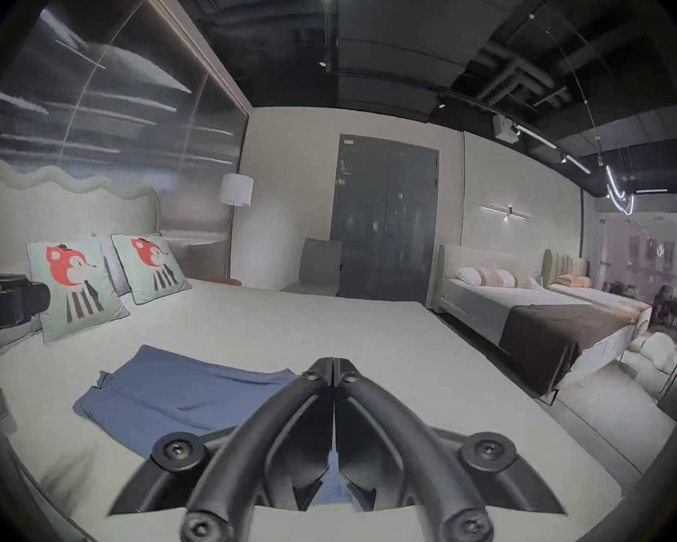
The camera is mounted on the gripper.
Measure the straight-line distance from the surface at 468,357 to the surface at 172,195.
7.6 ft
whats closer to the camera the surface at 469,328 or the surface at 299,172
the surface at 469,328
In this photo, does the surface at 172,195 lie less than 3 ft from the point the shot was taken from? Reply YES or NO.
NO
closer to camera: the surface at 411,220 or the surface at 468,357?
the surface at 468,357
need distance the surface at 299,172 to the surface at 411,220
5.4 ft
Estimate the camera's range to the surface at 406,204.
9.4 ft
How far is the surface at 406,204 away from the surface at 469,328?
5.9 ft
